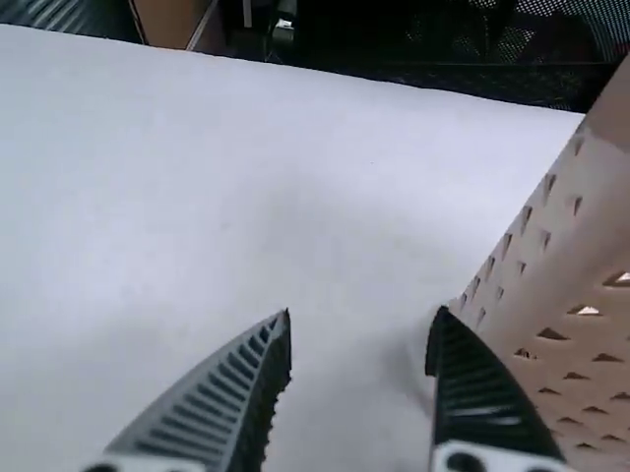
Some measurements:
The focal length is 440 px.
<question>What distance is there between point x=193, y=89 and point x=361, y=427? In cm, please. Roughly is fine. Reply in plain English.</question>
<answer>Roughly 25cm.</answer>
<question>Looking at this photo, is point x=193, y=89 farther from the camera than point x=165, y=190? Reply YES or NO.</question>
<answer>YES</answer>
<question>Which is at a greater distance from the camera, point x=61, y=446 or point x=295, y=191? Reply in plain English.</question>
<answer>Point x=295, y=191.</answer>
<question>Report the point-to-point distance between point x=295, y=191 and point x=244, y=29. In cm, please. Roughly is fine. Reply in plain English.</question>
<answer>Close to 127cm.</answer>
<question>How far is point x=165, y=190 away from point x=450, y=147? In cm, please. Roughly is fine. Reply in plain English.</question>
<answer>It's about 20cm.</answer>
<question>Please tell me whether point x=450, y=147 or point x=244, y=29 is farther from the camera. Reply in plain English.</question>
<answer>Point x=244, y=29 is more distant.</answer>
